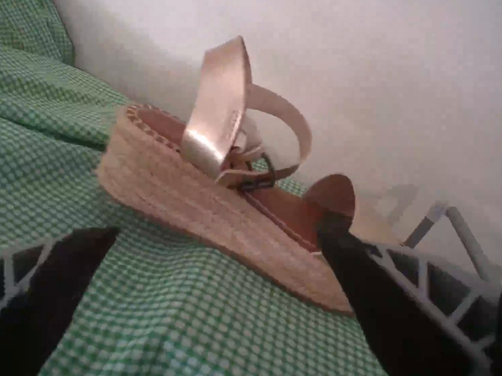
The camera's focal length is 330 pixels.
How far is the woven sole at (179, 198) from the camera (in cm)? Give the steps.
Real span ≈ 16.8 cm
Edges: (109, 140), (306, 301)
Span in pixels = sqrt((306 - 109)^2 + (301 - 140)^2) = 254 px
Distance from the camera = focal length * real span / span in pixels = 330 * 16.8 / 254 = 21.8 cm
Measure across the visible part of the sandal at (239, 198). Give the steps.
Real span ≈ 16.8 cm
Edges: (176, 117), (326, 308)
Span in pixels = sqrt((326 - 176)^2 + (308 - 117)^2) = 243 px
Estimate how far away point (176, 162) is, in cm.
19.9
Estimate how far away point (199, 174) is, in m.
0.197
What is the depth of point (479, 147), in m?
0.351
